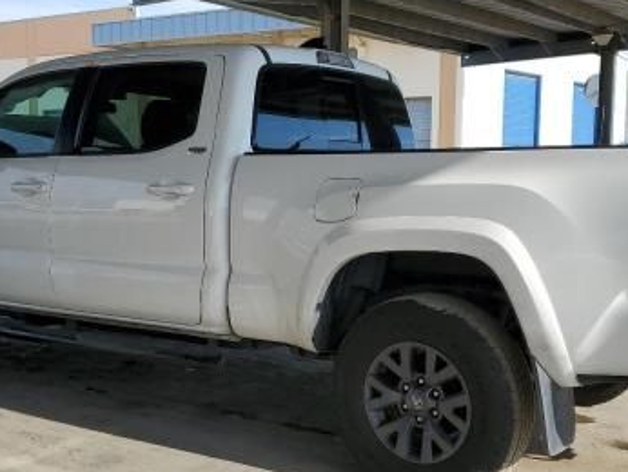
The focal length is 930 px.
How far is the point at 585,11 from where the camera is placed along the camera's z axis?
14002 mm

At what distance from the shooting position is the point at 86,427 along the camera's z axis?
17.1 ft

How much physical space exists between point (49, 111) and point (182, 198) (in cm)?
128

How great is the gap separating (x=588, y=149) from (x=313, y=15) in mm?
11392

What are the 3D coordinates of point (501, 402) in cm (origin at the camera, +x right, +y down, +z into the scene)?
(78, 69, 384)

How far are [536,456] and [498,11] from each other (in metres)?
10.4

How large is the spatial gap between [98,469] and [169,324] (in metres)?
0.79

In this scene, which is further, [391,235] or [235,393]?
[235,393]

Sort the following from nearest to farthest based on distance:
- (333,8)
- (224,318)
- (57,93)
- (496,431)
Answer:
(496,431) → (224,318) → (57,93) → (333,8)

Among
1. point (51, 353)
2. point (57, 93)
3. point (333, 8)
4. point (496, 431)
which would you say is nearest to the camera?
point (496, 431)

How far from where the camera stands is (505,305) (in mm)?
4113

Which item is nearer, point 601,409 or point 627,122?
point 601,409

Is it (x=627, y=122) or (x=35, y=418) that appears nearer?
(x=35, y=418)

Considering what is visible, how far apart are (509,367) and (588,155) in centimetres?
93

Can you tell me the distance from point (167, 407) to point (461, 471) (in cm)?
225

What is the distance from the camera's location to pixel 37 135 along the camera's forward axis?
5.43m

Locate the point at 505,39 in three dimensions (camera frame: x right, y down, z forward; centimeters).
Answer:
(341, -350, 1656)

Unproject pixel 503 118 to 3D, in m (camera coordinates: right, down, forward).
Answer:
(6.06, -3.74, 29.71)

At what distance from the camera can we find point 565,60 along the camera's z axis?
3223 cm

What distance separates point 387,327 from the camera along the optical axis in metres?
4.10

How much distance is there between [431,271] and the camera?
4.25m

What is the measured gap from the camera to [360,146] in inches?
212

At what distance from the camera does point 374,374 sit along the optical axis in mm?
4161
